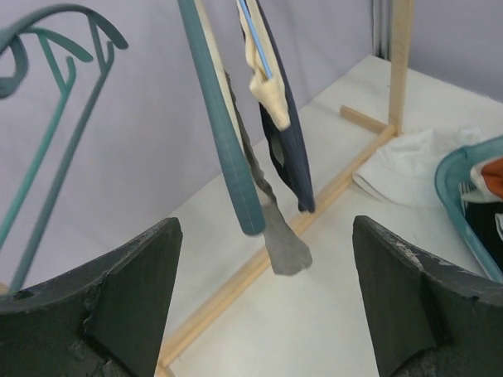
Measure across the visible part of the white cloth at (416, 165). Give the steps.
Actual size ≈ 13.3 cm
Edge pixels: (415, 133), (419, 205)
Size in pixels = √((419 − 415)² + (205 − 133)²) = 72 px
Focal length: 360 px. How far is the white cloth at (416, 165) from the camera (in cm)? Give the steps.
Distance from the camera = focal length × actual size / size in pixels = 360 × 13.3 / 72 = 66.5 cm
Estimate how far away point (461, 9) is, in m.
0.713
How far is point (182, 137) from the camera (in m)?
0.671
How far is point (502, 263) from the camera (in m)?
0.493
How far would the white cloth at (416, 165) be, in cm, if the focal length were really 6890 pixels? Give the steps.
Distance from the camera = focal length × actual size / size in pixels = 6890 × 13.3 / 72 = 1272.7 cm
